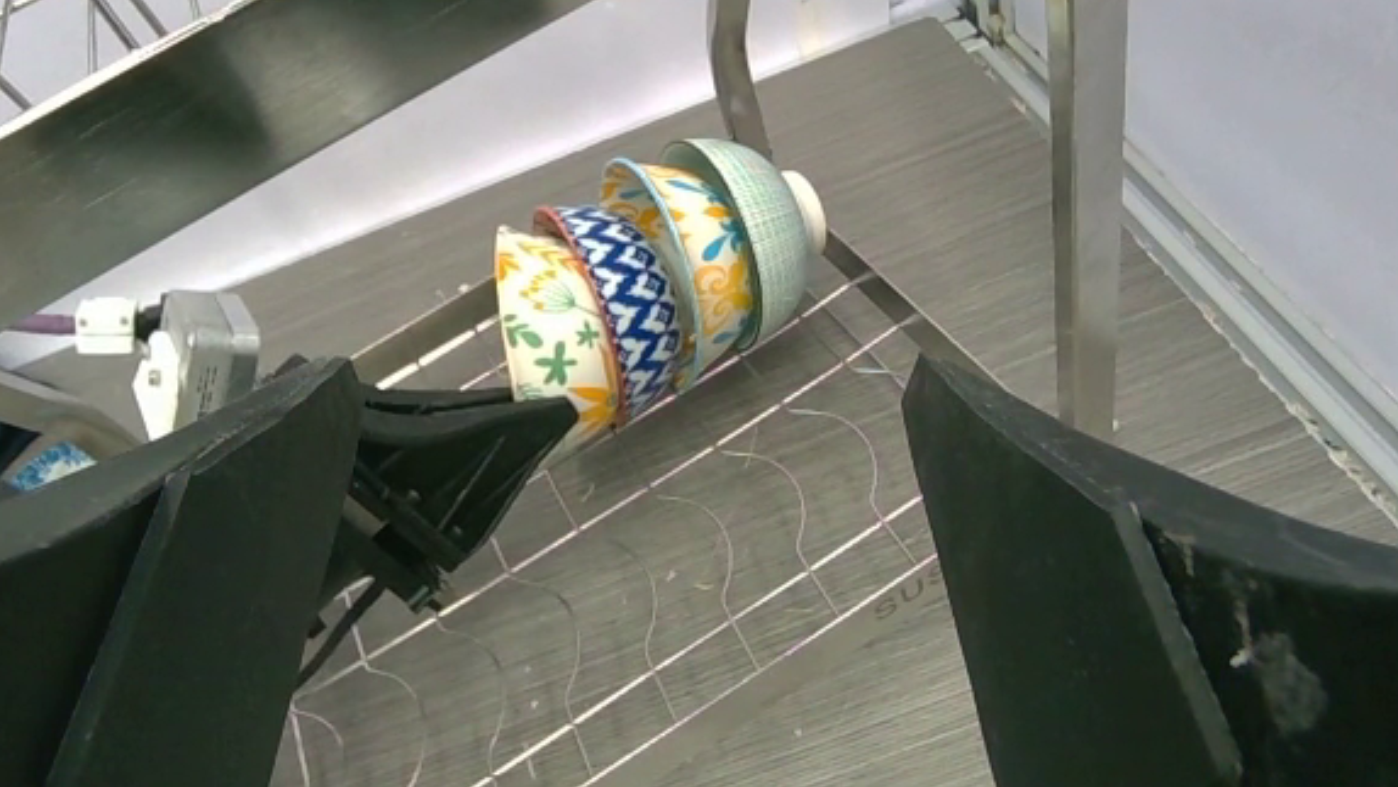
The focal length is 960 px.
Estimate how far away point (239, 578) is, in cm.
10.8
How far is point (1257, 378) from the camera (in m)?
0.441
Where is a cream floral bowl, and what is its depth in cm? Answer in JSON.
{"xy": [549, 315], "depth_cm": 42.0}
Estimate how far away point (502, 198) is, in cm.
72.8
